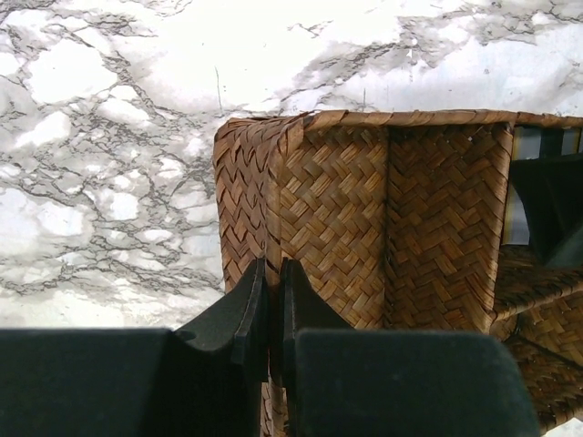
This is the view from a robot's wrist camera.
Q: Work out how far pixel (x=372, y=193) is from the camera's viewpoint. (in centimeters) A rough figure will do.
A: 24 centimeters
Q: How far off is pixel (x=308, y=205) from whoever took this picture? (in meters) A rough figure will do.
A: 0.22 meters
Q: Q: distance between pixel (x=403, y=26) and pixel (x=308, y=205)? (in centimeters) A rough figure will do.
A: 16 centimeters
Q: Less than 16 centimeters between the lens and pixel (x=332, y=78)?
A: no
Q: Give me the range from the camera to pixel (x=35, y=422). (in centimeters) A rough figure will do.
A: 3 centimeters
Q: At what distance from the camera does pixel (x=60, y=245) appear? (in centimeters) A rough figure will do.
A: 26 centimeters
